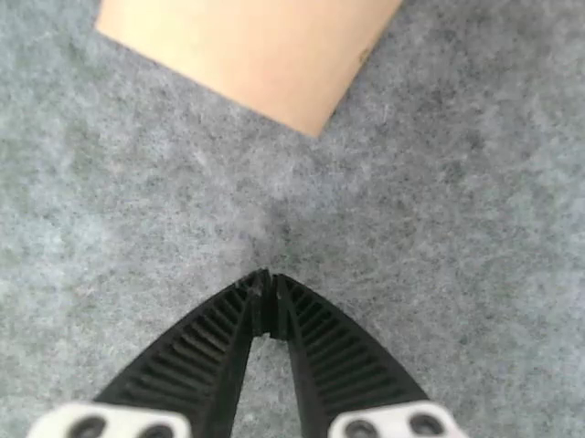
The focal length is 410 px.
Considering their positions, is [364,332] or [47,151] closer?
[364,332]

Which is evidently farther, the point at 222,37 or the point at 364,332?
the point at 364,332

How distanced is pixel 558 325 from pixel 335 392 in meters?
0.08

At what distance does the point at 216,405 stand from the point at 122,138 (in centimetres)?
8.2

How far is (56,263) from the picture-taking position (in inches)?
4.88

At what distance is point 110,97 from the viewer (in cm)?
12.2

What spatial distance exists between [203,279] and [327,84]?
70 millimetres

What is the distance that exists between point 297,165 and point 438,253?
50 mm

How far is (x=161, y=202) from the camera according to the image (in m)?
0.12

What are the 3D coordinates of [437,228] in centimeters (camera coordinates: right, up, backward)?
(4.0, -0.3, -12.3)

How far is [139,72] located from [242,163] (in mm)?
40

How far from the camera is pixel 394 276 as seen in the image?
4.87 inches

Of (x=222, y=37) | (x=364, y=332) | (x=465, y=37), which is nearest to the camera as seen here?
(x=222, y=37)

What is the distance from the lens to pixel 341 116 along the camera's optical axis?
12.1 centimetres

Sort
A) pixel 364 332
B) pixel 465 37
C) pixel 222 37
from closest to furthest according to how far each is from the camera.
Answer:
pixel 222 37 → pixel 364 332 → pixel 465 37

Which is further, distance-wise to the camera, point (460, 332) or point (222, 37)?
point (460, 332)

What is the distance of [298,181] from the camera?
12.2 centimetres

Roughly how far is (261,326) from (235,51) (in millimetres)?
71

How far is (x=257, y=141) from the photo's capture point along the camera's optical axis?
122 millimetres

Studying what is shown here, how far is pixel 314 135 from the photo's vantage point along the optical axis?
92mm

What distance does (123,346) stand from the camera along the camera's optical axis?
0.413 ft

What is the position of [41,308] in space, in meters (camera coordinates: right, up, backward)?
(-0.079, -0.027, -0.125)

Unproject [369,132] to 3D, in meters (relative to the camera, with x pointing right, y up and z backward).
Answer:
(0.020, 0.026, -0.122)
